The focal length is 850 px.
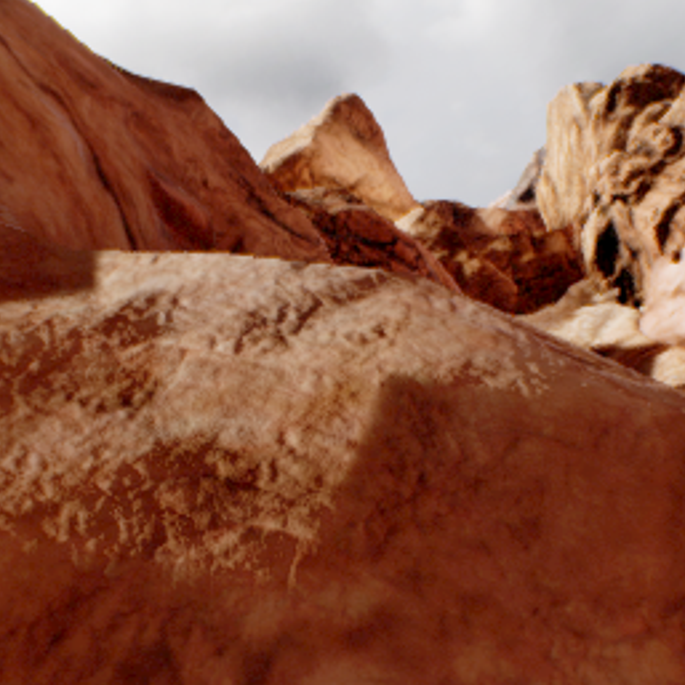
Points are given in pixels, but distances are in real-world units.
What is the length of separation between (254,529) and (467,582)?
58 cm

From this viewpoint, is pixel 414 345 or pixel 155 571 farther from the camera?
pixel 414 345

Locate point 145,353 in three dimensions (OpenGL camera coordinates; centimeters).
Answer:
(-63, -4, -271)

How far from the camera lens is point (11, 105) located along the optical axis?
5.92m

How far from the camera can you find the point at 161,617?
6.40 feet

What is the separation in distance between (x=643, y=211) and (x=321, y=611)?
160ft

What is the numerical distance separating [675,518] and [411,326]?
1035 millimetres

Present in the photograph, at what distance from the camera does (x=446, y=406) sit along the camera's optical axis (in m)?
2.63

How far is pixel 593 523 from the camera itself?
2.45m

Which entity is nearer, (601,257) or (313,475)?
(313,475)

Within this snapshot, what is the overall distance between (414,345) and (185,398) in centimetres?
79

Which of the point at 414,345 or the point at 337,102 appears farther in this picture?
the point at 337,102

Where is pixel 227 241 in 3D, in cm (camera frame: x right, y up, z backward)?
(-135, 110, -1008)

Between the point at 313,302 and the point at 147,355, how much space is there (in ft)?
2.18

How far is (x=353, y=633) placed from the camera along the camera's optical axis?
1997 mm

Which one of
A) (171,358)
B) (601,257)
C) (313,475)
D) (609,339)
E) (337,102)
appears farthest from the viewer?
(337,102)

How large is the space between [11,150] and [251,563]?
4.46 metres

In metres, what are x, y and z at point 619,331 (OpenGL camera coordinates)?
(14.48, 0.22, -46.91)

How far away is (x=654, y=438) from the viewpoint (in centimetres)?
267

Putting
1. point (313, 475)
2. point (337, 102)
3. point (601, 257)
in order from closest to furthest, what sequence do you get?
point (313, 475) → point (601, 257) → point (337, 102)

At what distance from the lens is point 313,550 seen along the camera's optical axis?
2116 mm

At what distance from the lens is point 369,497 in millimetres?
2300

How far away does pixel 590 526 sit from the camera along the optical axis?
2.44m
